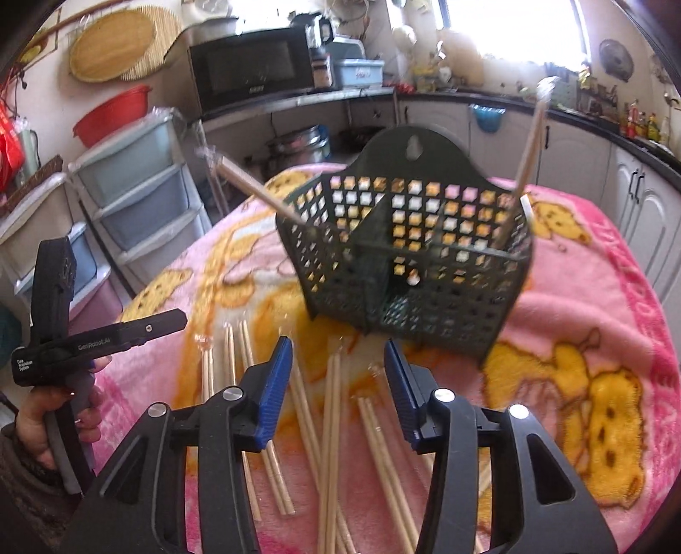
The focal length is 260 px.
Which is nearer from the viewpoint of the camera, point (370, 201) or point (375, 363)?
point (375, 363)

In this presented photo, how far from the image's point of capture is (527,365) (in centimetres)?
17.0

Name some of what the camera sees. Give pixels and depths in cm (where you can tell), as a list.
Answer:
- scattered chopsticks [330, 426]: 17.0 cm
- green holder [409, 256]: 15.6 cm
- pink blanket-covered desk [596, 298]

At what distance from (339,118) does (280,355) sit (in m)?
1.724

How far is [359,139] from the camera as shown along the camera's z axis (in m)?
1.234

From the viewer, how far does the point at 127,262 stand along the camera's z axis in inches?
23.63

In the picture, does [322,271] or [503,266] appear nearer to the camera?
[503,266]

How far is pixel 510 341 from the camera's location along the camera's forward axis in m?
0.191

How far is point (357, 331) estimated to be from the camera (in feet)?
0.768

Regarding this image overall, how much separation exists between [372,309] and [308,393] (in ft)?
0.281

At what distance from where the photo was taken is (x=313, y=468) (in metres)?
0.146

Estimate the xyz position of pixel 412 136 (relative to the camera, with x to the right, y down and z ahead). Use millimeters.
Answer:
(56, -108, 170)

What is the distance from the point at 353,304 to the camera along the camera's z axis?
219mm

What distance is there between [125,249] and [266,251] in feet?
1.950

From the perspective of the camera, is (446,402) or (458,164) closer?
(446,402)

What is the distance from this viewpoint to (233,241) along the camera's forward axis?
1.361 feet

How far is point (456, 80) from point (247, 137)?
145.0 centimetres

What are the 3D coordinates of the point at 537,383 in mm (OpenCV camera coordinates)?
(163, 85, 155)
